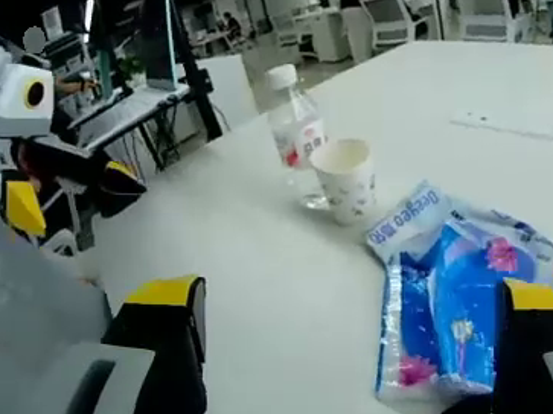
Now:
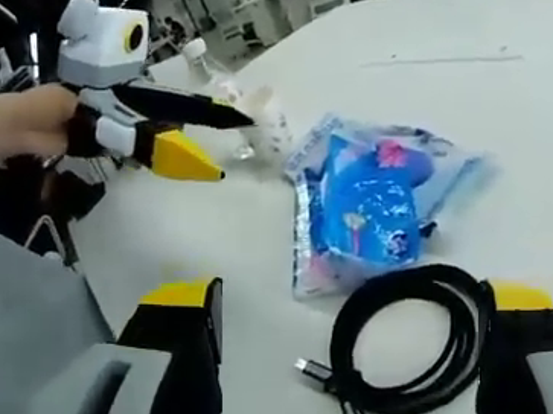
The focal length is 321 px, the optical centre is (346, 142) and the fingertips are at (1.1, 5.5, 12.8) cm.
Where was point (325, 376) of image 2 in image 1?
out of view
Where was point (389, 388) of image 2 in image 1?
out of view
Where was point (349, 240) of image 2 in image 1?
[457, 354]
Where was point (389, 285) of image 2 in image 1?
[482, 402]
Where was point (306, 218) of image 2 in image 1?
[398, 311]
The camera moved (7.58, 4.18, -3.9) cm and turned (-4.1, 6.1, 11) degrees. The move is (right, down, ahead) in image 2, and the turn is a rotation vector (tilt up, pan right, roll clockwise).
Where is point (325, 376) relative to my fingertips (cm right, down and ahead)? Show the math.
Same point in image 1: out of view, so can't triangulate
Depth ≈ 15.3 cm
Right of the camera ≈ -1.3 cm
Down from the camera ≈ 14.0 cm
From the fingertips = (right, down, depth) − fingertips = (-1.3, 14.0, 15.3) − (1.1, 5.5, 12.8) = (-2.4, 8.5, 2.5) cm
Between the fingers? no
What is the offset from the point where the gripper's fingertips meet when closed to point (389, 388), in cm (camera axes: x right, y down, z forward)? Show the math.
Same point in image 1: out of view, so can't triangulate
Depth ≈ 14.4 cm
Right of the camera ≈ 2.4 cm
Down from the camera ≈ 14.3 cm
From the fingertips = (right, down, depth) − fingertips = (2.4, 14.3, 14.4) − (1.1, 5.5, 12.8) = (1.3, 8.8, 1.6) cm
Between the fingers? no
